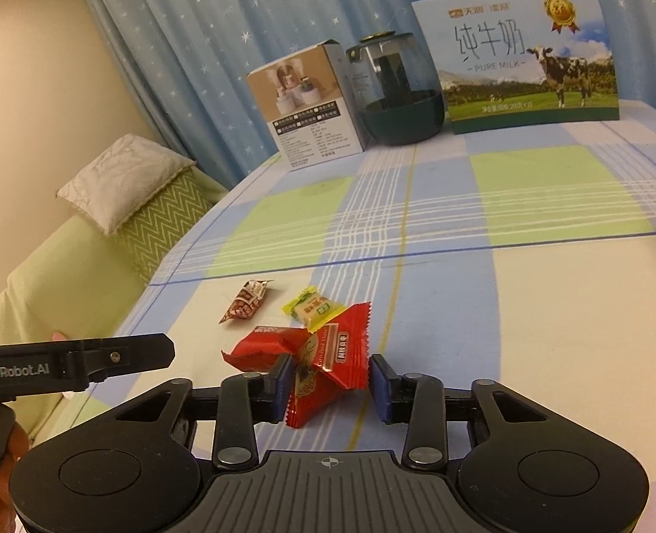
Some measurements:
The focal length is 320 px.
I want to know how far the star-print blue curtain at pixel (226,48) is from the camera.
875 mm

depth from camera for the red foil snack packets at pixel (326,366)
129 mm

Could you work out the distance between the surface at (72,250) and the red foil snack packets at pixel (326,366)?
1247 mm

What's the depth to the surface at (598,307)?
145 mm

In terms of depth, which comes first from the camera: the surface at (213,125) or the surface at (72,250)?
The surface at (72,250)

What depth would a depth sensor at the camera report for the surface at (86,187)?
946 mm

